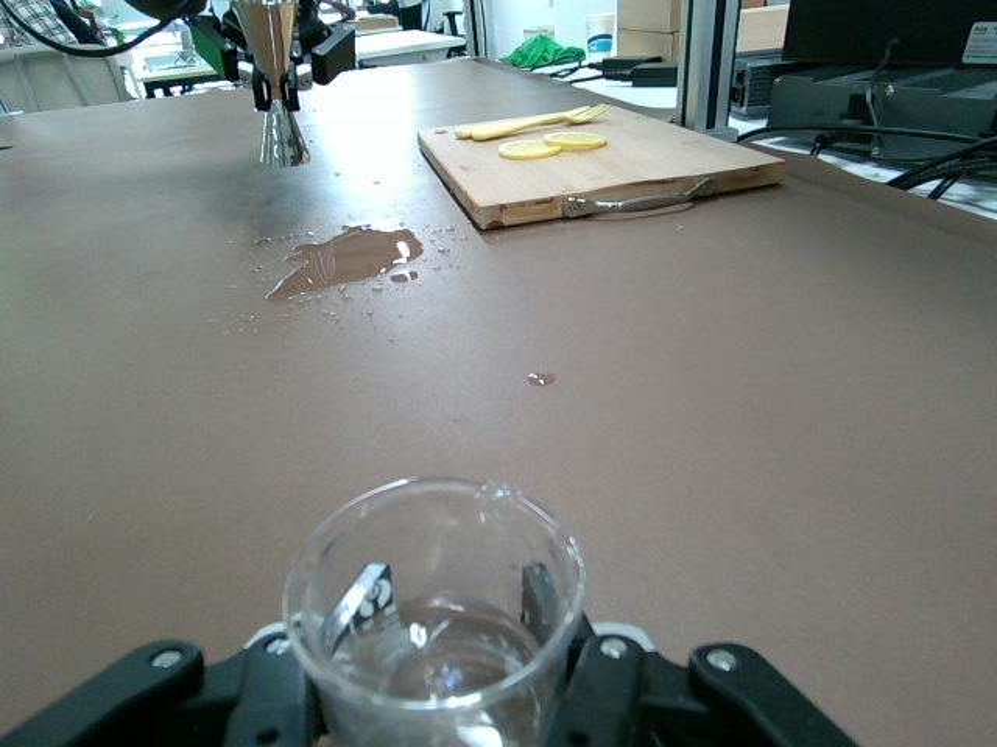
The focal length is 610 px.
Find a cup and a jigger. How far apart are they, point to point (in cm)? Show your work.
Cup: at (438, 607), depth ≈ 13.8 cm
Jigger: at (281, 94), depth ≈ 49.0 cm
Difference across the image ≈ 33.0 cm
Depth difference = 49.0 - 13.8 = 35.2 cm
Straight-line distance = sqrt(difference across the image^2 + depth difference^2) = sqrt(33.0^2 + 35.2^2) = 48.2 cm
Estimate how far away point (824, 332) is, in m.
0.270
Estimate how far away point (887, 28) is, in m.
0.538
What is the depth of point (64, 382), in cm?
29.2
